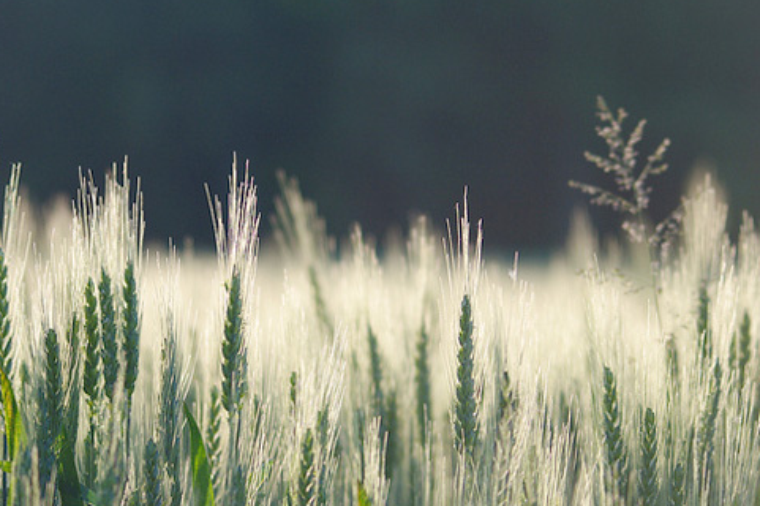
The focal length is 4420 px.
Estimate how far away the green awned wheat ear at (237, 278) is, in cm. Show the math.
Edge pixels: (236, 153), (229, 413)
Actual size ≈ 17.2 cm
Size in the image = sqrt((236 - 229)^2 + (413 - 153)^2) = 260 px
Distance = focal length * actual size / size in the image = 4420 * 17.2 / 260 = 292.4 cm
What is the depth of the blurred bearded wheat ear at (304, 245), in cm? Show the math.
Edge pixels: (295, 177), (322, 330)
Actual size ≈ 13.3 cm
Size in the image = sqrt((322 - 295)^2 + (330 - 177)^2) = 155 px
Distance = focal length * actual size / size in the image = 4420 * 13.3 / 155 = 379.3 cm
